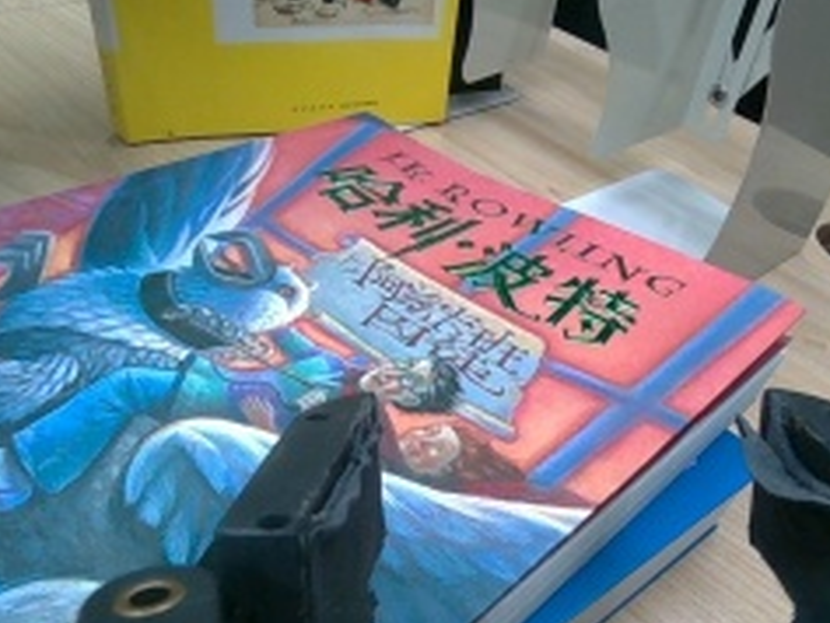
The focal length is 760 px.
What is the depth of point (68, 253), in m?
0.184
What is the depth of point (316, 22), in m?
0.316
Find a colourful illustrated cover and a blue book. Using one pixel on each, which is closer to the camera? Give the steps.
Colourful illustrated cover: pixel (243, 50), depth ≈ 30.9 cm
Blue book: pixel (674, 523), depth ≈ 17.8 cm
Compare the depths: 17.8 < 30.9
Closer: blue book
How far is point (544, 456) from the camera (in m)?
0.152
